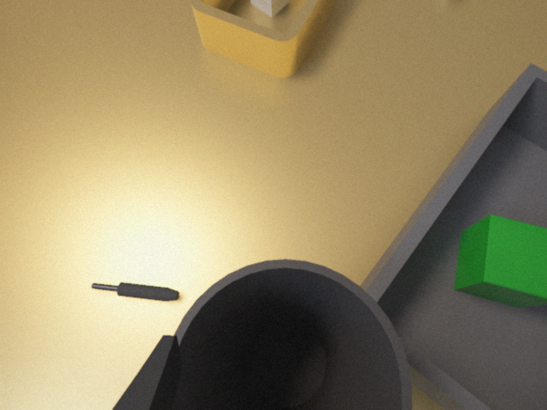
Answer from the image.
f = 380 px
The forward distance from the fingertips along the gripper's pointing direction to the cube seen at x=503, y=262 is 8.6 cm.
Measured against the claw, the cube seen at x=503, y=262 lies right.
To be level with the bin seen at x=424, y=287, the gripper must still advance 10.6 cm.
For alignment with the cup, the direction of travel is left.
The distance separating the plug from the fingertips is 16.2 cm.
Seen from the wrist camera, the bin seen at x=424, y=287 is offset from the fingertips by 6.3 cm right.
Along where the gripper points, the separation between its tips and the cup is 8.1 cm.
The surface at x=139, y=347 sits 16.6 cm from the gripper's fingertips.
